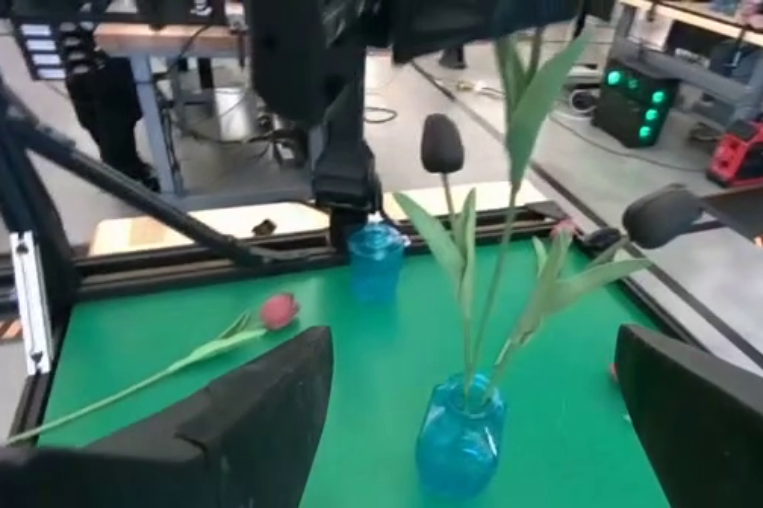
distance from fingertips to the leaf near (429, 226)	247mm
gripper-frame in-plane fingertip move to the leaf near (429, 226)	left by 8mm, down by 40mm
